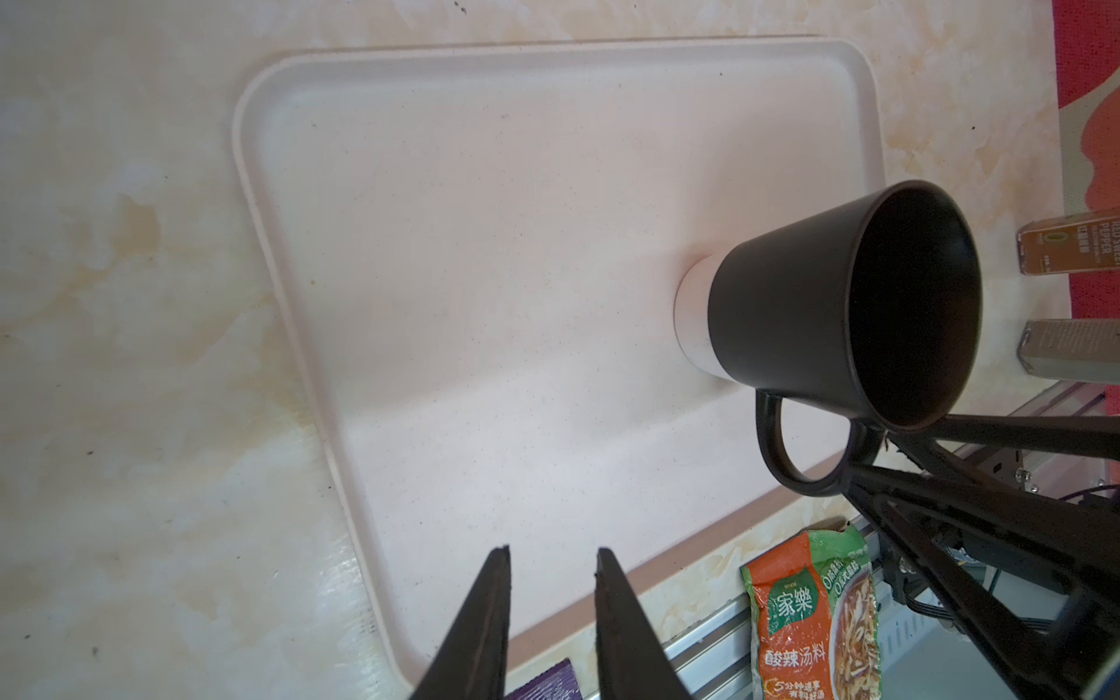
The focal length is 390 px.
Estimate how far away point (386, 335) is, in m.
0.17
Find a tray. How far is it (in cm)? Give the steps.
Location: (492, 198)
Endpoints: (531, 46), (680, 540)
Size in pixels = sqrt((680 - 531)^2 + (540 - 46)^2) = 516 px
Actual size ≈ 26.6 cm
Depth = focal length * actual size / size in pixels = 390 * 26.6 / 516 = 20.1 cm
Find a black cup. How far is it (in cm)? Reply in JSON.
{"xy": [842, 304], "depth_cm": 13.1}
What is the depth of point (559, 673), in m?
0.21
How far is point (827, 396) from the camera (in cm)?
14.5
